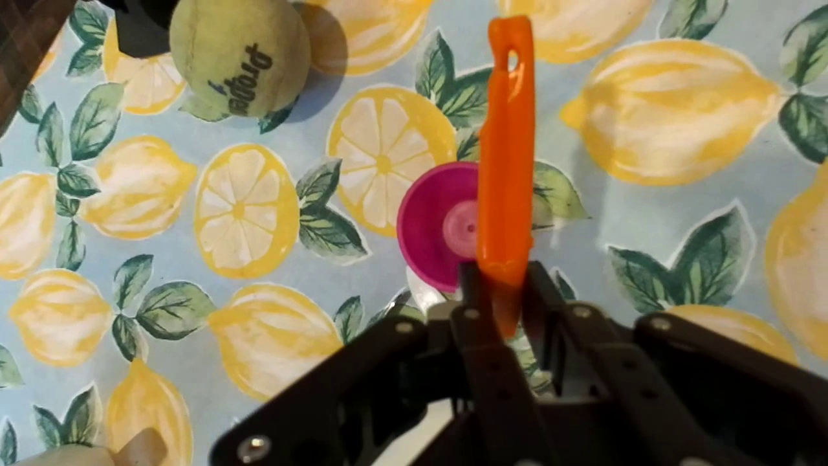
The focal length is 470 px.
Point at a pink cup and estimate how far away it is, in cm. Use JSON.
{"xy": [424, 223], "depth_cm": 22.9}
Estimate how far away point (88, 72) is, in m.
0.32
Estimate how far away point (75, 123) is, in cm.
32.0
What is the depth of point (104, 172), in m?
0.31
